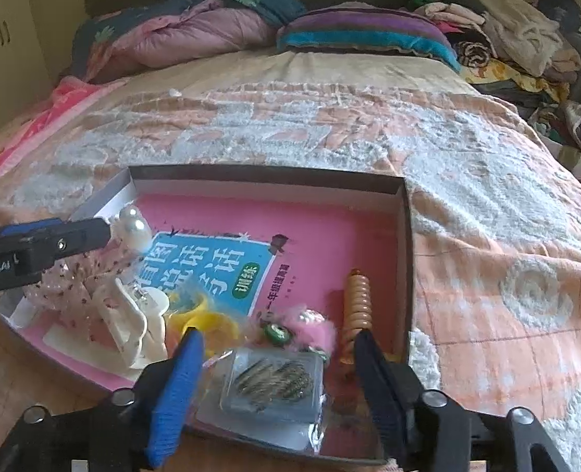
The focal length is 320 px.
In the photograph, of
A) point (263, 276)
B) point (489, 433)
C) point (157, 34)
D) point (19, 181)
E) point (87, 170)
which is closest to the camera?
point (489, 433)

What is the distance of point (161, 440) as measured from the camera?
64mm

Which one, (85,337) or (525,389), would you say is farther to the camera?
(85,337)

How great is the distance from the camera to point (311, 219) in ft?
0.931

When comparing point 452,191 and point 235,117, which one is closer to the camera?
point 452,191

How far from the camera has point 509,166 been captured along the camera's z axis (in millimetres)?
347

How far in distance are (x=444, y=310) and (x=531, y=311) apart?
79 millimetres

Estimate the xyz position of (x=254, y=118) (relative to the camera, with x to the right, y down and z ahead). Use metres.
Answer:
(-0.057, -0.190, 0.491)

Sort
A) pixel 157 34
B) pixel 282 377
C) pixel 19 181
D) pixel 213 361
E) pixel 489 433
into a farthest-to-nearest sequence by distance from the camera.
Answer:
pixel 157 34, pixel 19 181, pixel 213 361, pixel 282 377, pixel 489 433

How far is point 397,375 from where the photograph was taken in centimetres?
8.5

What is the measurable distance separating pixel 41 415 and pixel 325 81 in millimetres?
737

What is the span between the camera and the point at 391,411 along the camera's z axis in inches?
2.94

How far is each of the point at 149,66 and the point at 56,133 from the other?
61.9cm

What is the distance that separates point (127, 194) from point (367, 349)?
0.329m

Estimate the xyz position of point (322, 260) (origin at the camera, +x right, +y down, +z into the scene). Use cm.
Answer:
(2.5, 1.8, 24.4)

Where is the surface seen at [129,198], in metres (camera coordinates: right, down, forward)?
(-0.186, -0.046, 0.337)

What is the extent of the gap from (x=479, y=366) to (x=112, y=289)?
0.247 m

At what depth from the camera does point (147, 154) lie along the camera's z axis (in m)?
0.429

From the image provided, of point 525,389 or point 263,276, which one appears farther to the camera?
point 263,276

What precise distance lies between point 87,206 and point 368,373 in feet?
1.025

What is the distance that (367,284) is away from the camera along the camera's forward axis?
204 mm

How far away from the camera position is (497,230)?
258 millimetres

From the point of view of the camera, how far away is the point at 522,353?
16.5cm
